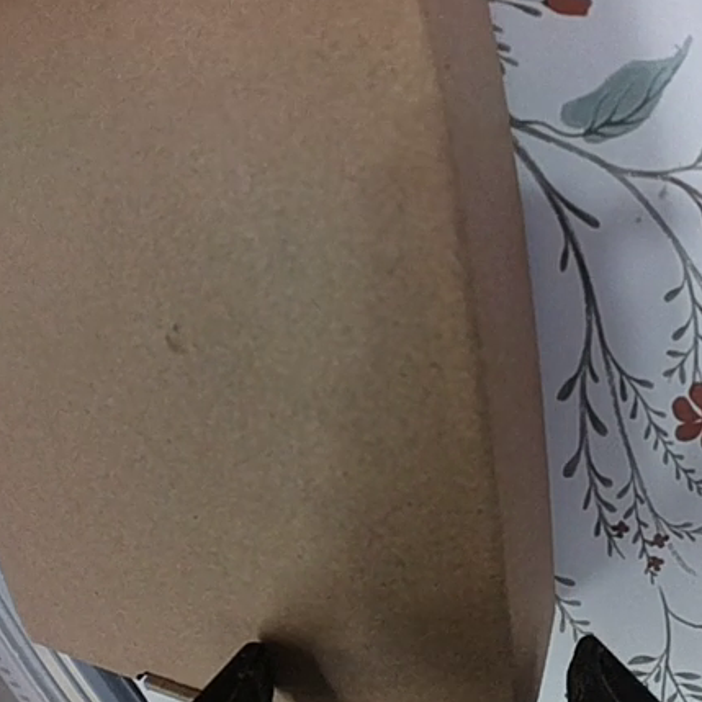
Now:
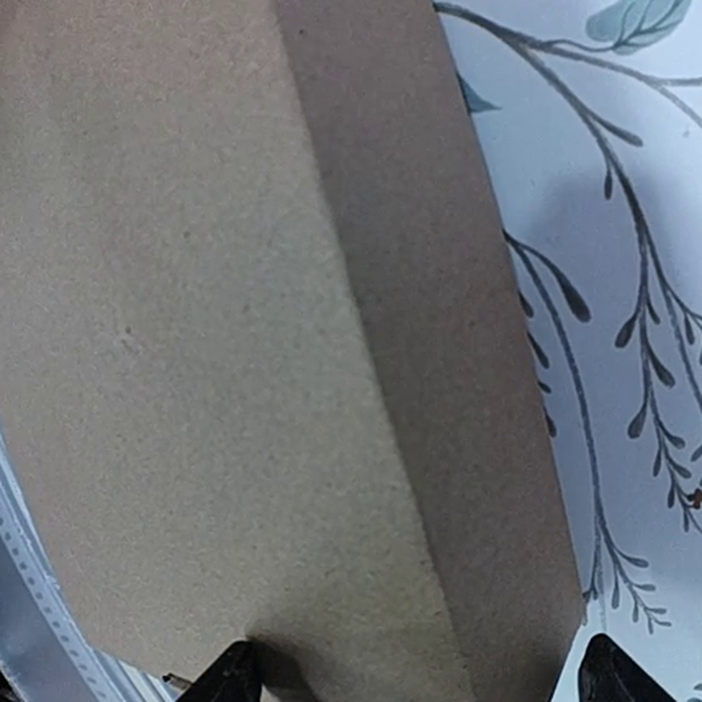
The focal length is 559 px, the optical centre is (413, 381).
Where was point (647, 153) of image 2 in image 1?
[602, 233]
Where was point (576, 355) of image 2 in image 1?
hidden
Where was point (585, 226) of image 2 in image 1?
[539, 294]
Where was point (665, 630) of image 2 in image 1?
hidden
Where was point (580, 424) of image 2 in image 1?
hidden
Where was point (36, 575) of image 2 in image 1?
out of view
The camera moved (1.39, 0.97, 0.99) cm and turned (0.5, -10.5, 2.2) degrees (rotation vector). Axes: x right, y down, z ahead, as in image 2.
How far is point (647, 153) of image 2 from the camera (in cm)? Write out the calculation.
Match in image 1: (602, 233)
Lens distortion: too large to triangulate
Depth ≈ 8.6 cm
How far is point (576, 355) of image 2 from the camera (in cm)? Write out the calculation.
Match in image 1: hidden, so can't triangulate
Depth ≈ 10.2 cm
